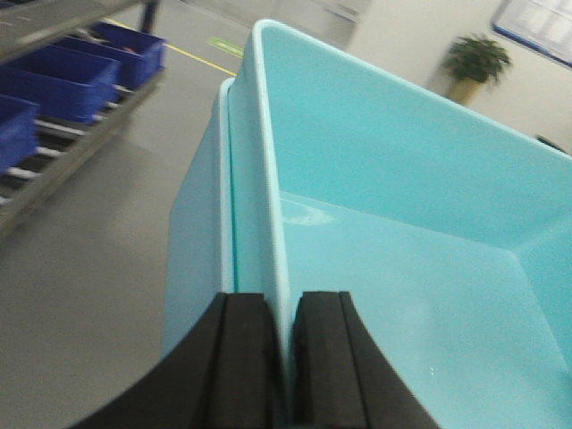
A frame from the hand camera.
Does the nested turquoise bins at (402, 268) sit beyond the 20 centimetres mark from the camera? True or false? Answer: true
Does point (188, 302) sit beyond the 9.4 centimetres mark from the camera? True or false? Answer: true
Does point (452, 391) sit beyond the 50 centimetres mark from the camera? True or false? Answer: false
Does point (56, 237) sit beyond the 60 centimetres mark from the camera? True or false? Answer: true
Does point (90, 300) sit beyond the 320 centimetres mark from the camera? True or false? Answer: false
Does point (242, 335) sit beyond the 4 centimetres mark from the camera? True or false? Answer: true
